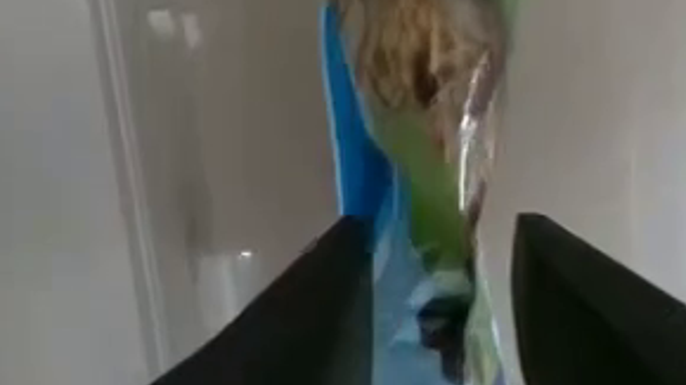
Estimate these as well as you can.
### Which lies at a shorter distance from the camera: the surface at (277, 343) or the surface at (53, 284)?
It's the surface at (277, 343).

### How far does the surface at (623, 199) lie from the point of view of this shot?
Maybe 15.0 cm.

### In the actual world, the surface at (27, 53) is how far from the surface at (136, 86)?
Close to 1.8 cm.

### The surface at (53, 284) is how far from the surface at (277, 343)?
Just about 8.3 cm.

